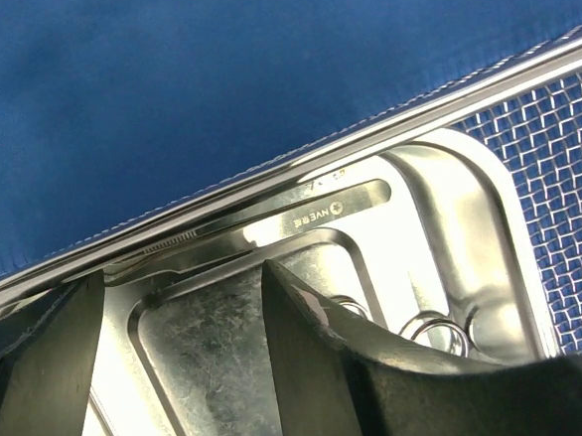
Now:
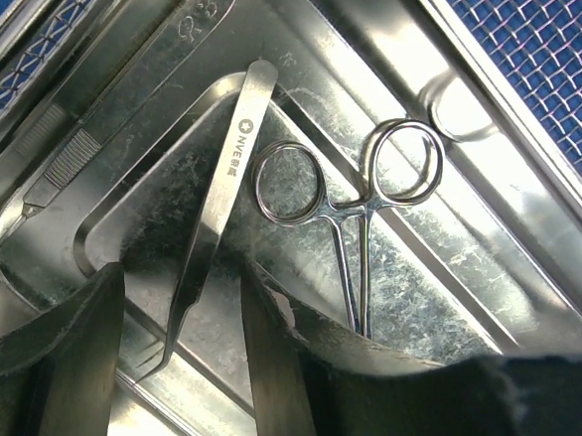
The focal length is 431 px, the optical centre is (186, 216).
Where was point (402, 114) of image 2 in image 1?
[445, 312]
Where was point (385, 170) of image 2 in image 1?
hidden
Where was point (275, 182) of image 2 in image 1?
hidden
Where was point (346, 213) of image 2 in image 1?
hidden
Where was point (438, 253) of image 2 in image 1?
hidden
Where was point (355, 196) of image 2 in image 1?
hidden
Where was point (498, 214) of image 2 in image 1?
hidden
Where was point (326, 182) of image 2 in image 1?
hidden
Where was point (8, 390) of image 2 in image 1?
on the gripper
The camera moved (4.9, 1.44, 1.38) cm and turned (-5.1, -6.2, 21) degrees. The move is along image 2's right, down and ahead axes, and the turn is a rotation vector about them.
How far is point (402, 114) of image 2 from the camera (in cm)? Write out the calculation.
Same point in image 1: (445, 312)
Lens distortion: small
With the camera's turn undone = (445, 312) rotated by (5.1, 6.2, -21) degrees = (522, 165)
Shift in x = 522 − 402 = 120 px
Pixels from centre = 522 − 186 = 336 px
Depth = (focal length × move right − pixels from centre × move ahead) ÷ shift = (431 × 4.9 − 336 × 1.38) ÷ 120 = (2111.9 − 463.68) ÷ 120 = 1648.22 ÷ 120 = 13.7 cm
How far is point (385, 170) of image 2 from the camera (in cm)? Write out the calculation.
Same point in image 1: hidden, so can't triangulate
Depth ≈ 14.1 cm
